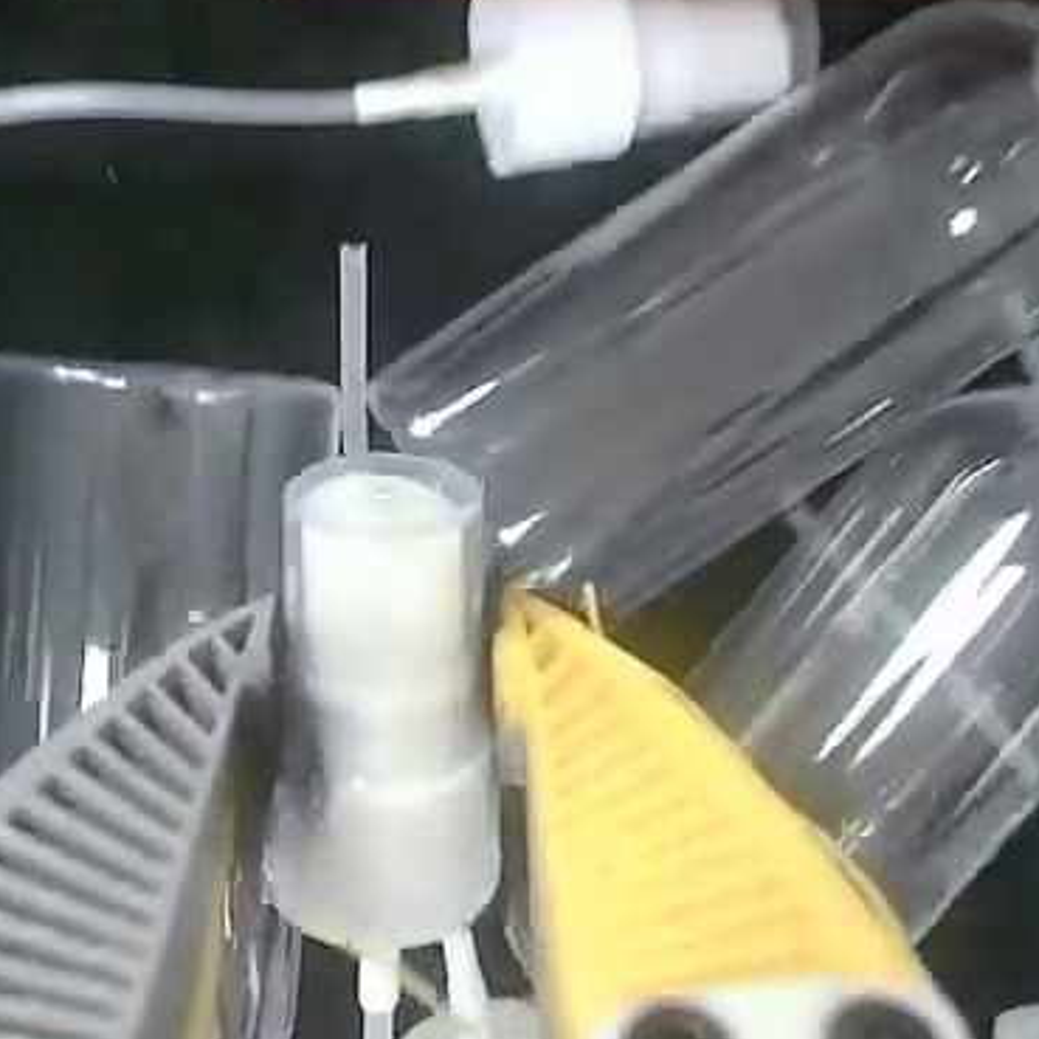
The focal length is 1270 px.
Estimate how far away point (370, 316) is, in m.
0.187
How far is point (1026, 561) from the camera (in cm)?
16.4
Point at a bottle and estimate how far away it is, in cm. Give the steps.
Position in the image: (727, 342)
Opposite edges: (744, 127), (930, 402)
Size in pixels = √((930 - 744)² + (402 - 127)²) = 332 px
True size ≈ 4.6 cm
Distance = focal length × true size / size in pixels = 1270 × 4.6 / 332 = 17.6 cm
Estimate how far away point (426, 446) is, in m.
0.172
